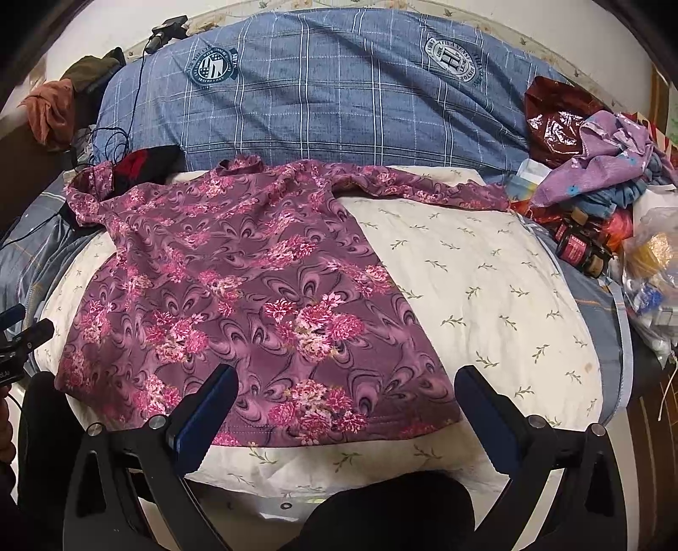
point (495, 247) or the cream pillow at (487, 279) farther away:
Point (495, 247)
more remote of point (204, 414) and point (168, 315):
Point (168, 315)
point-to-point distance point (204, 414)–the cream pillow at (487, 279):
29cm
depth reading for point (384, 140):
46cm
